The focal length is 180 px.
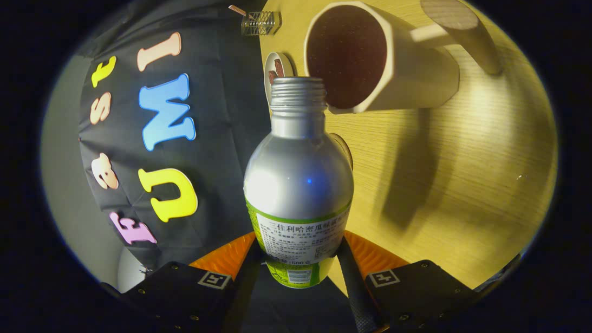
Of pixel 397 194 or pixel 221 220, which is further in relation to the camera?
pixel 221 220

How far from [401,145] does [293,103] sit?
167 millimetres

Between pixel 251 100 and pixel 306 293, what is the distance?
3.573 feet

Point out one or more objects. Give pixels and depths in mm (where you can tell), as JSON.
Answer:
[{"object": "tabletop", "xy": [479, 177]}, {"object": "small round coaster", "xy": [276, 69]}, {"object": "wooden handle", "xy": [457, 26]}, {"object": "cup", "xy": [381, 58]}, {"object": "bottle", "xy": [299, 183], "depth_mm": 78}]

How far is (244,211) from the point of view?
80.0 cm

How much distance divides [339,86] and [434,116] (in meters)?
0.10

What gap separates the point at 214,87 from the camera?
0.64m

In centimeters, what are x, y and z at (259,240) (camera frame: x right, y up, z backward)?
(-2.5, -5.8, -11.0)

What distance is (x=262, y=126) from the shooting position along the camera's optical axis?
2.423 ft

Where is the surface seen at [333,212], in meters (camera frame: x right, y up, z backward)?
(0.019, -0.027, -0.085)

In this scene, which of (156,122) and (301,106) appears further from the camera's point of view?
(156,122)

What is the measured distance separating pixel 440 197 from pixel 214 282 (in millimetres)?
216

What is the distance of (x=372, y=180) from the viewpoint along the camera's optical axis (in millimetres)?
253

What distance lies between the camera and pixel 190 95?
61.7 centimetres

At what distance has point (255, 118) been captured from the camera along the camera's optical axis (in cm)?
72.4

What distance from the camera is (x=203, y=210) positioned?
0.74m

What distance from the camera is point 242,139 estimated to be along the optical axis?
72.8 centimetres

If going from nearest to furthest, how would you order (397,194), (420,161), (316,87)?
(316,87), (420,161), (397,194)
